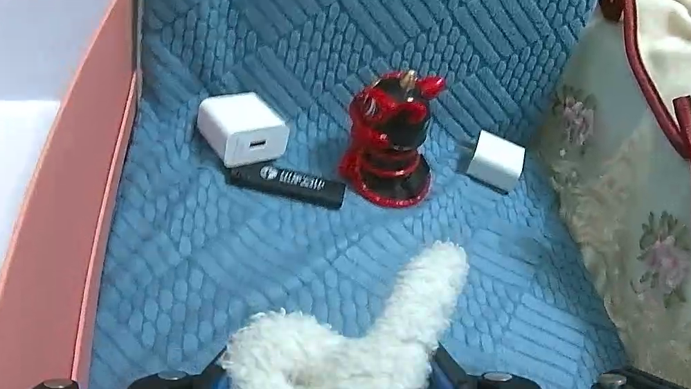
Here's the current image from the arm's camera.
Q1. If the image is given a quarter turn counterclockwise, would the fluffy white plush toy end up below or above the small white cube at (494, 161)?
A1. below

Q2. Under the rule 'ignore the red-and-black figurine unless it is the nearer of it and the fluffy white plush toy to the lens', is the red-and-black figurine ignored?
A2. yes

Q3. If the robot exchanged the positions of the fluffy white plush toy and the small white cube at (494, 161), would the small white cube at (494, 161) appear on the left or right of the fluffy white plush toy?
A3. left

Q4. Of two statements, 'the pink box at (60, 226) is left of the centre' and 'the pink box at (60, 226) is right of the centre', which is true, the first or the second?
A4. the first

